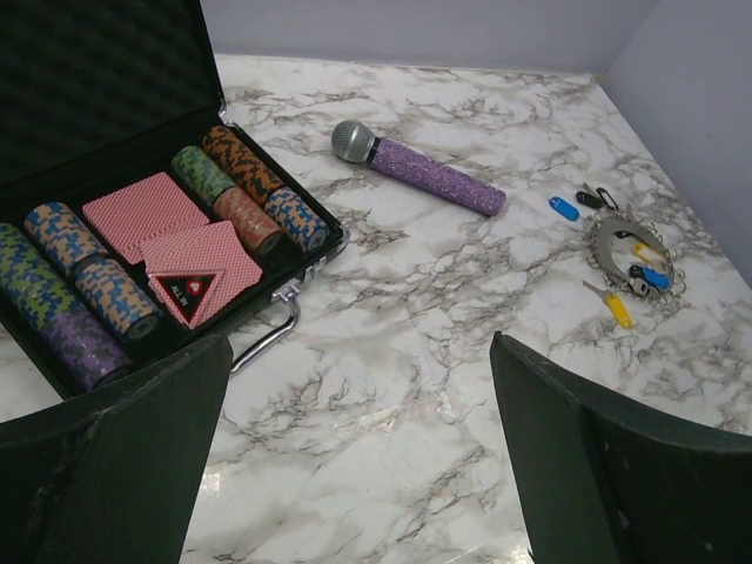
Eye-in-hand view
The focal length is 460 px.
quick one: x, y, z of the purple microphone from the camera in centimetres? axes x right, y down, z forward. -2.8, -17.8, 57.1
